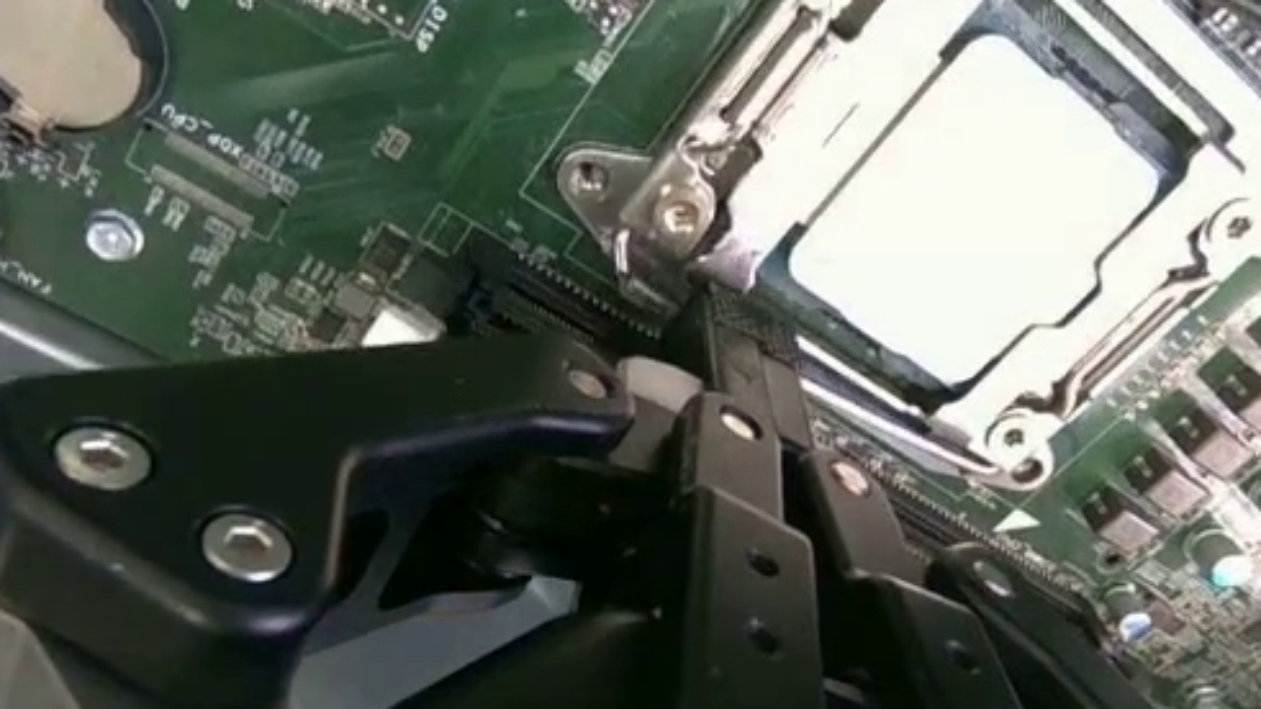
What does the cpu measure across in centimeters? The breadth of the cpu is about 4.4 centimeters.
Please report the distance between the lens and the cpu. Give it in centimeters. The distance from the camera to the cpu is 14.7 centimeters.
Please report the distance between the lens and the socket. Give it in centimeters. From the lens, the socket is about 14.2 centimeters away.
